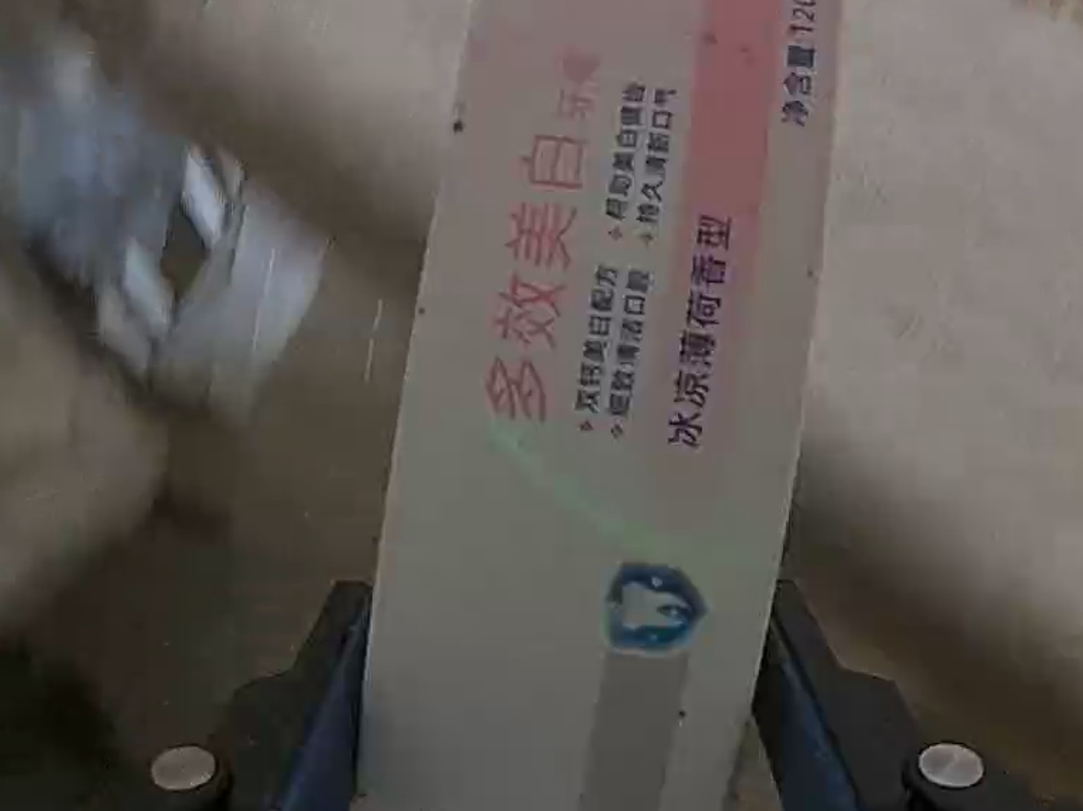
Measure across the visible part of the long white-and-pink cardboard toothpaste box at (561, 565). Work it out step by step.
Physical size ≈ 4.5 cm
Endpoints: (383, 538), (771, 598)
Apparent size = √((771 - 383)² + (598 - 538)²) = 393 px
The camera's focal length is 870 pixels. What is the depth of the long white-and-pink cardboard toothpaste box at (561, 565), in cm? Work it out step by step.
Distance = focal length × physical size / apparent size = 870 × 4.5 / 393 = 10.0 cm
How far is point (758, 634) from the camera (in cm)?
9.2
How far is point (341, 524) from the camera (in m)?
0.954
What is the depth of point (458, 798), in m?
0.096
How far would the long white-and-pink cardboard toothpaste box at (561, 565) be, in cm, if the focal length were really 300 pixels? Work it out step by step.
Distance = focal length × physical size / apparent size = 300 × 4.5 / 393 = 3.4 cm
